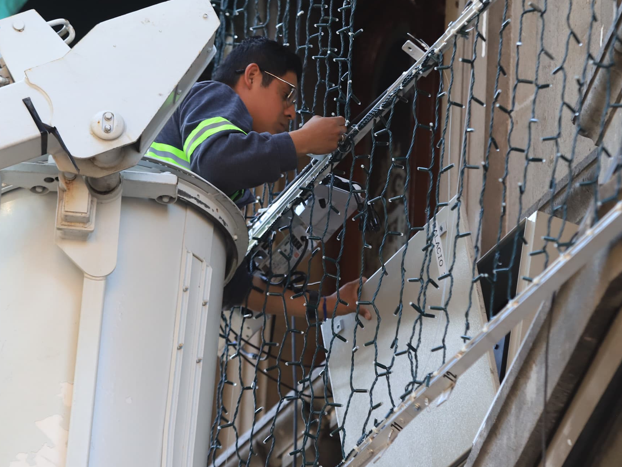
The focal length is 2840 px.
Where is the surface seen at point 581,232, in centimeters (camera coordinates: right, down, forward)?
(60, 0, 628)

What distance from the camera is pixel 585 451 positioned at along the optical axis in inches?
273

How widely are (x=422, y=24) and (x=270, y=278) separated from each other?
20.6 feet

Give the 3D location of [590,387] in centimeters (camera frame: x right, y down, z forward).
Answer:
(65, 36, 656)

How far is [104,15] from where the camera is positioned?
50.1 ft

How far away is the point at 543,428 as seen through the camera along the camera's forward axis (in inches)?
263

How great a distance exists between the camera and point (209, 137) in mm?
8710

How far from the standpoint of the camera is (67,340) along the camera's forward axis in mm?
6931

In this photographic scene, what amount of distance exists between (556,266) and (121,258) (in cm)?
135

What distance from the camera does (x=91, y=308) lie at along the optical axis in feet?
22.9

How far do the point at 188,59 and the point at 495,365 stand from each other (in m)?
1.69

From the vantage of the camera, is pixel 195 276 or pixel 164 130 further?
pixel 164 130

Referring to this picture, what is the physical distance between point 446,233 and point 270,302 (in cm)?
151

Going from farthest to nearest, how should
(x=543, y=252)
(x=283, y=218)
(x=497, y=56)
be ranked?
(x=497, y=56) → (x=283, y=218) → (x=543, y=252)

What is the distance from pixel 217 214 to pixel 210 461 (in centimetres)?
448

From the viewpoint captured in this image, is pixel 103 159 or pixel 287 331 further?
pixel 287 331

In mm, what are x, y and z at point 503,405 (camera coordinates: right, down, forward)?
(478, 428, 7059)

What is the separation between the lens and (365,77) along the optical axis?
16.5 metres

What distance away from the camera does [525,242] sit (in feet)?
25.2

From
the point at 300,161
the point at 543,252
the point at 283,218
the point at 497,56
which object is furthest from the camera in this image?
the point at 300,161

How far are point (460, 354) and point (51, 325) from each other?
1.00m

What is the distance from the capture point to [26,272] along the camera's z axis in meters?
7.03

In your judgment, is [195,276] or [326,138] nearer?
[195,276]
